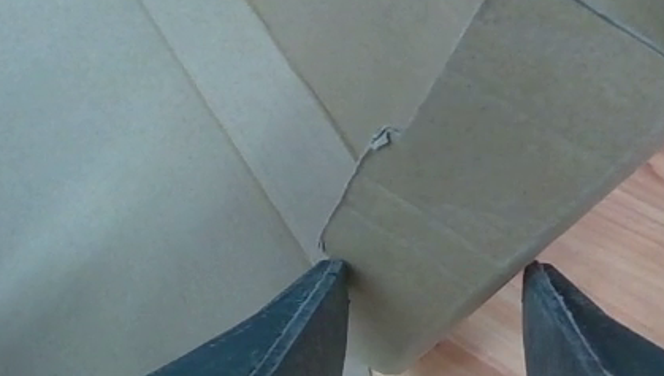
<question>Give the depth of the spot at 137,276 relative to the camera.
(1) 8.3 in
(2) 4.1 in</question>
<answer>1</answer>
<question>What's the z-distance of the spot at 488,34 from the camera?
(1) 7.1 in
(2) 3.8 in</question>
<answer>2</answer>
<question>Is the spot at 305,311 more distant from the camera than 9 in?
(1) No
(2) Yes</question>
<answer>1</answer>
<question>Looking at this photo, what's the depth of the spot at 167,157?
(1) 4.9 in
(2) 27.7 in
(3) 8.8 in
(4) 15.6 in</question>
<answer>3</answer>
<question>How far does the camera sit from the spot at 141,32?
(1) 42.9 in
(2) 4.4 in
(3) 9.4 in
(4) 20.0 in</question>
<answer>3</answer>
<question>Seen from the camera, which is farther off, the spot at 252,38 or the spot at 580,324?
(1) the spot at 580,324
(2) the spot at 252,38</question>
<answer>2</answer>
